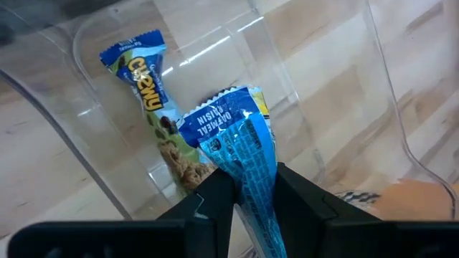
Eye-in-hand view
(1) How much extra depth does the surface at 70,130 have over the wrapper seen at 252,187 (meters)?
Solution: 0.063
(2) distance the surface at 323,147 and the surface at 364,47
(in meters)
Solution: 0.121
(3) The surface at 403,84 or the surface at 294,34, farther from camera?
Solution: surface at 403,84
